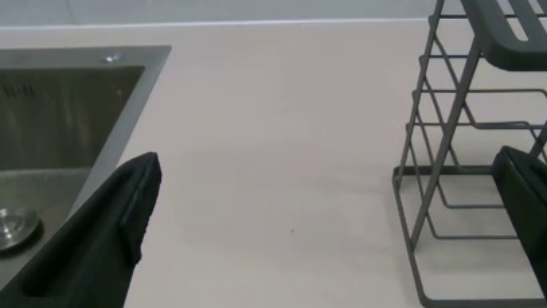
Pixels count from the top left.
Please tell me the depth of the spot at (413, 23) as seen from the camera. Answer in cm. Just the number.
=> 67.8
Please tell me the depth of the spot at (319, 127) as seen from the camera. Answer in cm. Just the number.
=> 47.8
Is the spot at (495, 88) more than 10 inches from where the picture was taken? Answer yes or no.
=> yes
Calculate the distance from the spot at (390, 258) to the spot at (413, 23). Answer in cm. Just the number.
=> 46.2
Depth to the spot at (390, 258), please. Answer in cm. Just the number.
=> 33.5
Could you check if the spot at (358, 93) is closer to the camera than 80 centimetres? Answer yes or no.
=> yes
